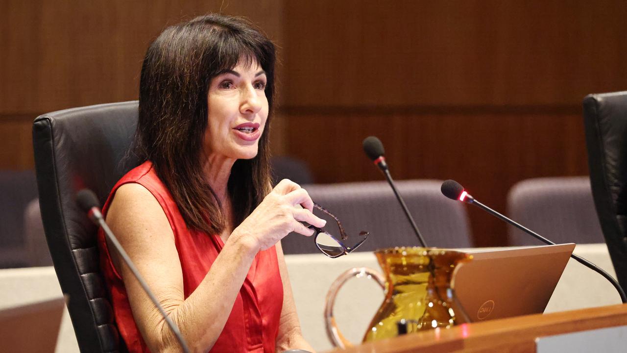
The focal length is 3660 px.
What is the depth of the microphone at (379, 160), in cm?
483.3
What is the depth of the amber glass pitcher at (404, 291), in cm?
446.1
